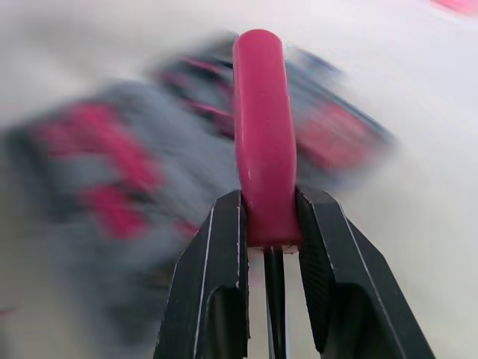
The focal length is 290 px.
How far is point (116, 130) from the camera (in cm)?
23.5
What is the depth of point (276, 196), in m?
0.087
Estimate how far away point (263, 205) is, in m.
0.086
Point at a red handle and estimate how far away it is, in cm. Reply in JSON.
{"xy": [266, 155], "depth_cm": 9.3}
